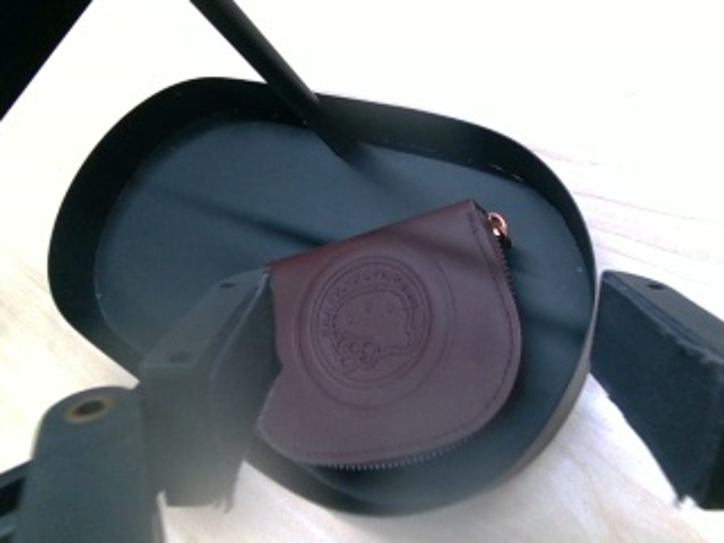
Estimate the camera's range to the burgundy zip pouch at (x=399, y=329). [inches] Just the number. 6.7
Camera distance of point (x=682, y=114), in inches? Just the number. 7.3
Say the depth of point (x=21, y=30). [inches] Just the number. 20.9
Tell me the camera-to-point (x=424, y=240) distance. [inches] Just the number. 6.9
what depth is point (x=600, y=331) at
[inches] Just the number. 3.8
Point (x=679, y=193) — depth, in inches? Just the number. 6.9
